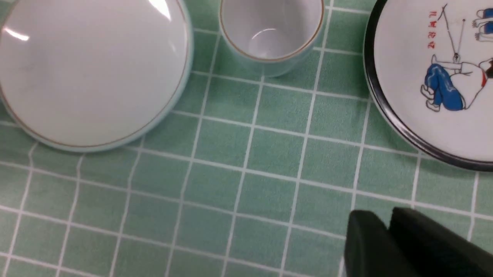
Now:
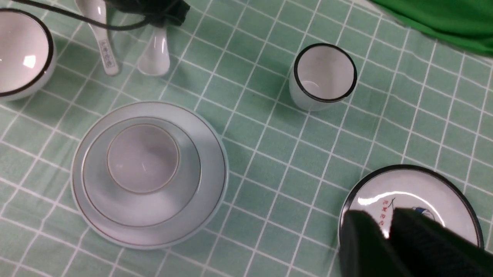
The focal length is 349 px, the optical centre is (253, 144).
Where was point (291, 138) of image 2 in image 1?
out of view
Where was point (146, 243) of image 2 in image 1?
[104, 143]
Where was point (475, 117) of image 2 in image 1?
out of view
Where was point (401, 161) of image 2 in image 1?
out of view
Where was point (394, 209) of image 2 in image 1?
[450, 20]
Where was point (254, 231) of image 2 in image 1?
[246, 101]
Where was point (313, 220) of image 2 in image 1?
[328, 67]
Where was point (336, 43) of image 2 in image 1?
out of view
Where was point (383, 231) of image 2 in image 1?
[437, 56]
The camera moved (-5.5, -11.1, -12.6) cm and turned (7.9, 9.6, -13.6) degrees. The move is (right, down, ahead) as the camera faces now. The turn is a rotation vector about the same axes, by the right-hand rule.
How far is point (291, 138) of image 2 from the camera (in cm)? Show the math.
Match in image 1: out of view, so can't triangulate
Depth by eye ≈ 47.3 cm
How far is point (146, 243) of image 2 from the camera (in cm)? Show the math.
Match in image 1: (104, 143)
Lens distortion: small
Without the rotation = (104, 143) rotated by (-7.9, -9.6, 13.6) degrees = (28, 147)
Disparity in x = 28 − 146 = -118 px
Pixels from centre = 28 − 253 = -225 px
Depth = (focal length × move right − pixels from centre × move ahead) / disparity = (349 × (-5.5) − (-225) × (-12.6)) / (-118) = (-1919.5 − 2835) / (-118) = -4754.5 / (-118) = 40.3 cm
